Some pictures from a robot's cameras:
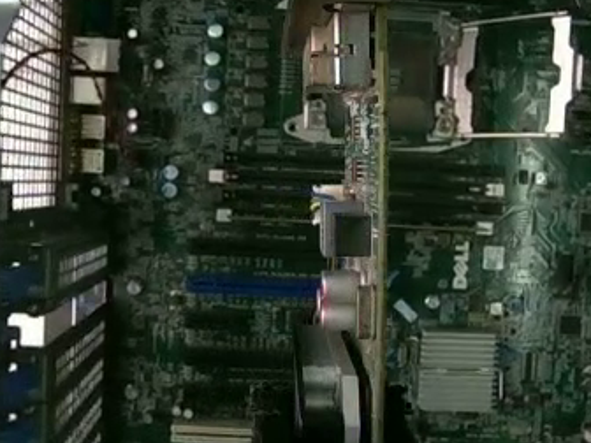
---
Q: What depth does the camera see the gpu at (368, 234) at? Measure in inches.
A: 5.5
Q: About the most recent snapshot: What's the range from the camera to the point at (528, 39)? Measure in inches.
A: 15.0
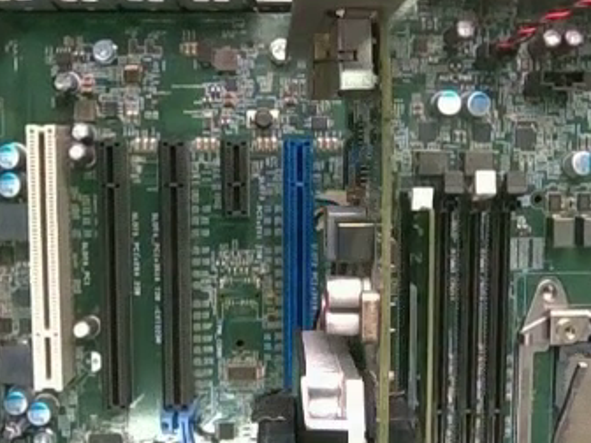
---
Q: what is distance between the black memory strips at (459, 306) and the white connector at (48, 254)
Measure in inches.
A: 5.4
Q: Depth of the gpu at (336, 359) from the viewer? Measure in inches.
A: 5.6
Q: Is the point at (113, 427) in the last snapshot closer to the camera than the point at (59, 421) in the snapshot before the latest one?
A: Yes.
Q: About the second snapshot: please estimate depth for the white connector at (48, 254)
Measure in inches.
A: 8.7
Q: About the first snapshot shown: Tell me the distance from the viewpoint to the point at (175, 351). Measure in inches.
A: 15.2
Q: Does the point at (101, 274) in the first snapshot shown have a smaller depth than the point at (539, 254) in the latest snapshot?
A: No.
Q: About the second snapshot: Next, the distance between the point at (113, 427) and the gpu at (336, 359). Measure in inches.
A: 5.0
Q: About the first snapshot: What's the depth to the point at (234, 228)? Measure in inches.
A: 15.0
